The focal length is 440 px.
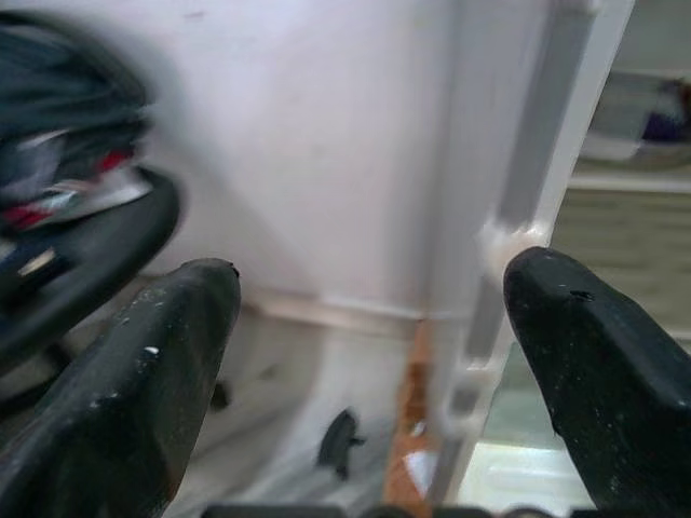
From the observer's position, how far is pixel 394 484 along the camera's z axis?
0.623 metres

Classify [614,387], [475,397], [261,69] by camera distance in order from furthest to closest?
[261,69], [475,397], [614,387]

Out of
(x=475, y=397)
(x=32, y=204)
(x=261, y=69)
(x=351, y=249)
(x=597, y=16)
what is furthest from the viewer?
(x=351, y=249)

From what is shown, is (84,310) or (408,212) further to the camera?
(408,212)

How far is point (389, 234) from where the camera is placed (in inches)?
32.77

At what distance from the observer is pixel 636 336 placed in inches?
2.52

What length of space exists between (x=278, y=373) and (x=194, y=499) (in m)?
0.271

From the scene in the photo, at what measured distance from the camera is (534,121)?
18.8 centimetres

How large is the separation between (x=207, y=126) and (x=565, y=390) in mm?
803

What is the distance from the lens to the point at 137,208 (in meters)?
0.612

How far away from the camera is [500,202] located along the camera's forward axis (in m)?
0.226

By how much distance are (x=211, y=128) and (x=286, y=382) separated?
52.4cm

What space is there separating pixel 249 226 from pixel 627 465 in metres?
0.874

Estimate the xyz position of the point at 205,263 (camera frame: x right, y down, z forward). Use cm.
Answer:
(-3.2, 0.1, 9.7)

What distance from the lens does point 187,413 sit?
2.95 inches

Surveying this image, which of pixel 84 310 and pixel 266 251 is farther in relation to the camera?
pixel 266 251

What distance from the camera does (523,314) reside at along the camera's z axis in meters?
0.093

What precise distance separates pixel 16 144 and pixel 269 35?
1.166 feet

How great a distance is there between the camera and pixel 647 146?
0.285 meters

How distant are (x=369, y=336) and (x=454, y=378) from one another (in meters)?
0.644

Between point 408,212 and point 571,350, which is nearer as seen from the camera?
point 571,350

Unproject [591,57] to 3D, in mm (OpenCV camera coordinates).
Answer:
(91, -77, 167)

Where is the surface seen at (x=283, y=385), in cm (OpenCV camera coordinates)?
(-14.1, 26.4, 92.0)
